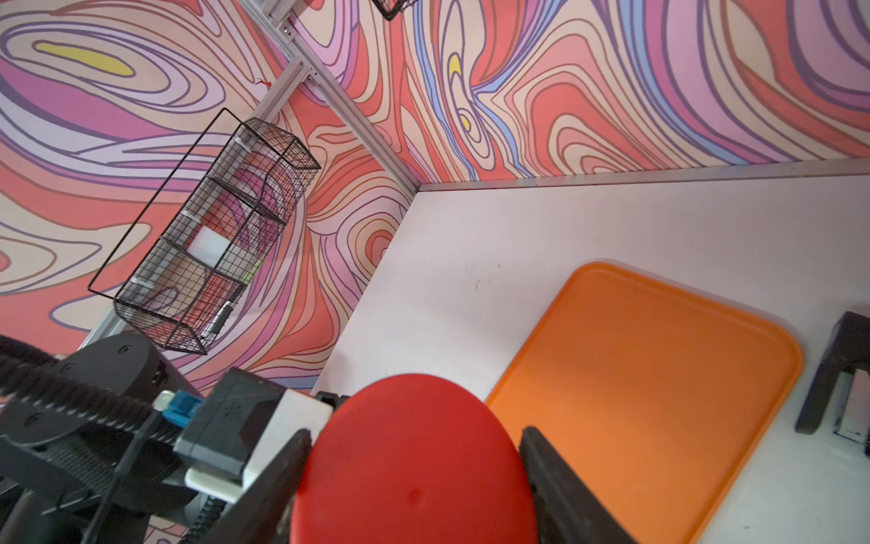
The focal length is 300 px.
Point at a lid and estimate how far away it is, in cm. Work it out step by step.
Location: (413, 466)
Endpoints: (308, 459), (520, 459)
Span in pixels = 520 - 308 = 212 px
True span: about 5.6 cm
Depth = focal length * true span / span in pixels = 300 * 5.6 / 212 = 7.9 cm
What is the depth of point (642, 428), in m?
0.326
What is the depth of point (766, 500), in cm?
25.9
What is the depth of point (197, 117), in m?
0.558
